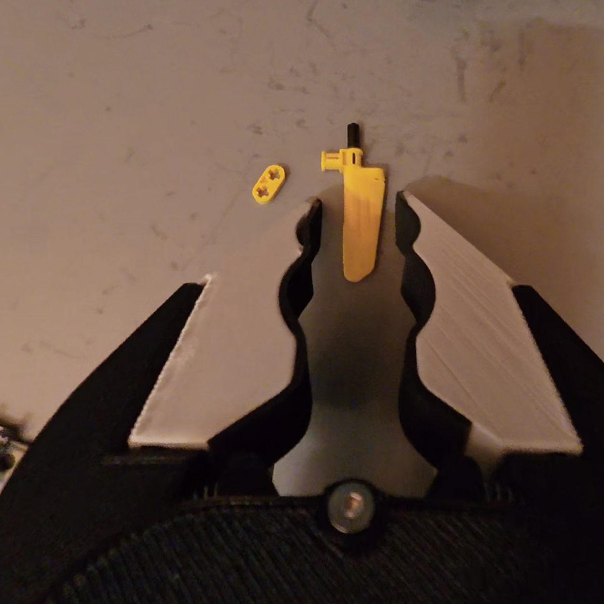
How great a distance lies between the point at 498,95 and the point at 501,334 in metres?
0.124

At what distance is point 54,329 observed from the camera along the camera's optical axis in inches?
6.14

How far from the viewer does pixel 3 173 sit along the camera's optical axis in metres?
0.163

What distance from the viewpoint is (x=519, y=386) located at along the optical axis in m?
0.070

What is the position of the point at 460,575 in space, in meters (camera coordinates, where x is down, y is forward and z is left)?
(0.030, 0.049, -0.018)

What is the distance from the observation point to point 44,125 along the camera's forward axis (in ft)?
0.538

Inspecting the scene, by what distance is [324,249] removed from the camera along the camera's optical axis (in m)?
0.151

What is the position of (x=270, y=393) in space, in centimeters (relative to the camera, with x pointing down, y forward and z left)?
(1.4, 7.4, 0.4)

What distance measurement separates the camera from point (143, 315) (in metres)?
0.154

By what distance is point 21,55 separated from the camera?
168mm

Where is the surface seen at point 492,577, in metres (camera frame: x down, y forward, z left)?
(0.030, 0.048, -0.022)

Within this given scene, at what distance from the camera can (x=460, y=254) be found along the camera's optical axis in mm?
99

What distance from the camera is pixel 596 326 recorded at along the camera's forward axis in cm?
13.9
